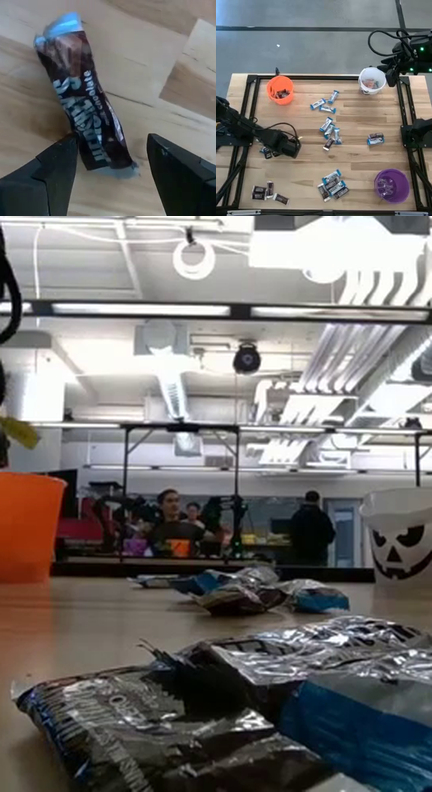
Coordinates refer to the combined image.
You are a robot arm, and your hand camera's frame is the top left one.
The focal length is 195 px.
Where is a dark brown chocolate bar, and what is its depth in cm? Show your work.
Location: (86, 122)
Endpoints: (53, 21), (109, 166)
Span in the image = sqrt((109 - 53)^2 + (166 - 21)^2) = 155 px
Physical span ≈ 7.2 cm
Distance from the camera = focal length * physical span / span in the image = 195 * 7.2 / 155 = 9.1 cm
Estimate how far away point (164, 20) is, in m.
0.094
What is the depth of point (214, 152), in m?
0.121
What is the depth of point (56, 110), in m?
0.104
